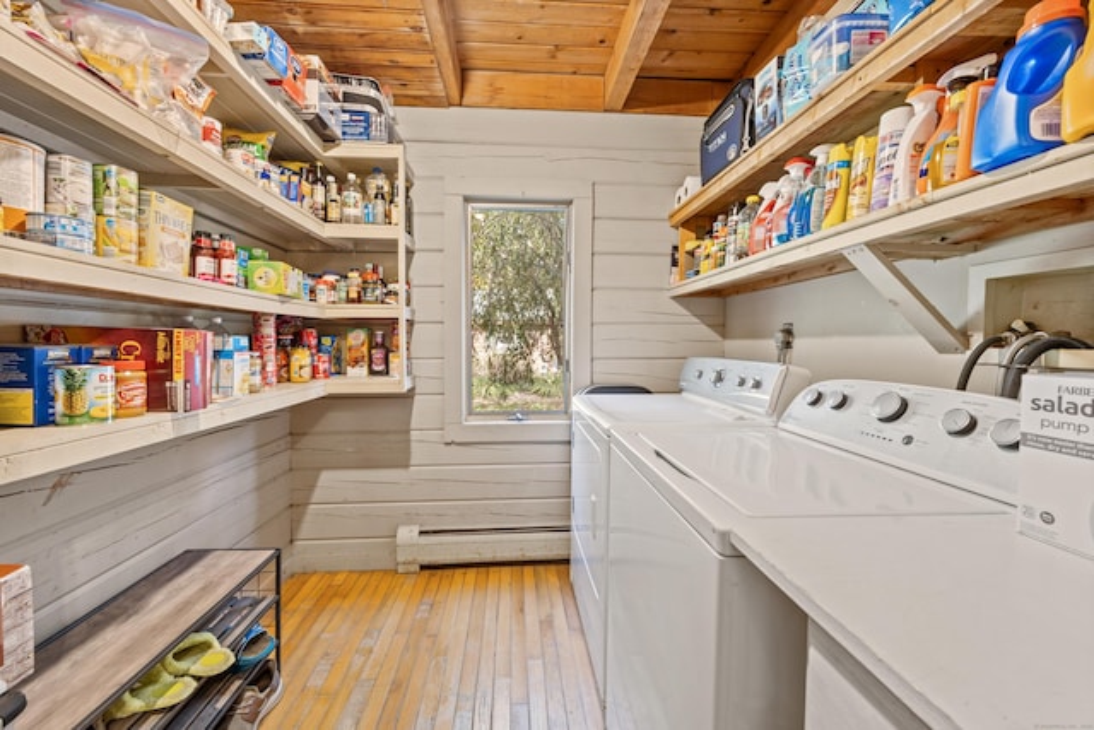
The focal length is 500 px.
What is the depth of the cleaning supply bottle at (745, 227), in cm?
177.4
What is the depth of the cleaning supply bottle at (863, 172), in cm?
111.5
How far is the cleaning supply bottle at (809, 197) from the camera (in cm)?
133.2
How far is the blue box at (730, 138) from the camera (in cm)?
186.5
